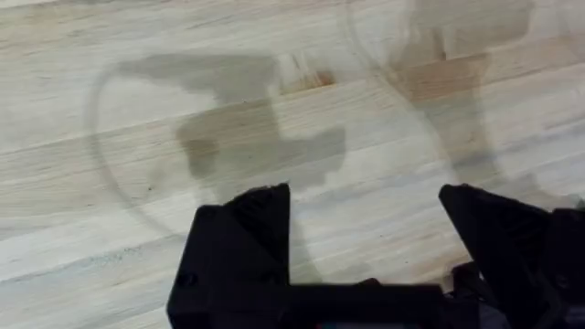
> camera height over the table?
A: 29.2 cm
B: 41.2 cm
B
